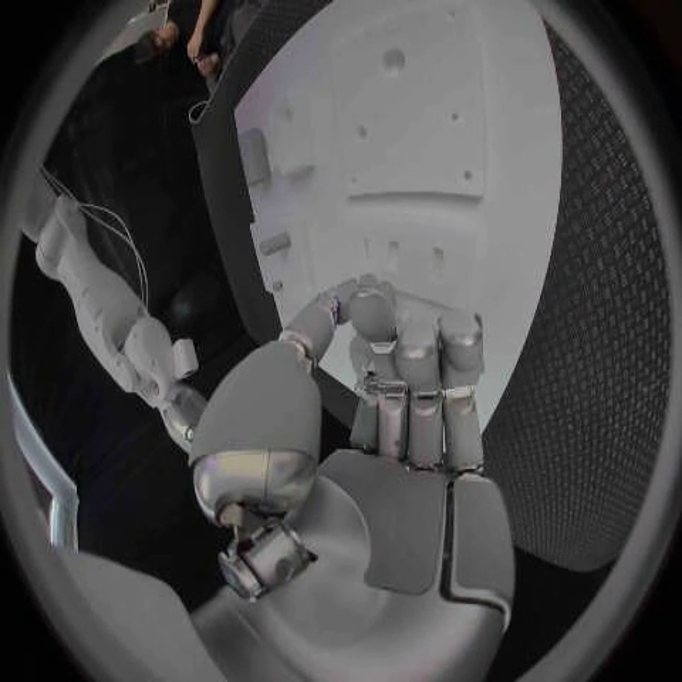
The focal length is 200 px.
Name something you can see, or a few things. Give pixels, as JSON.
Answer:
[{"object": "board", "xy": [426, 115]}]

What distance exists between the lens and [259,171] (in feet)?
0.658

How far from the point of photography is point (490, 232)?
10.0 cm
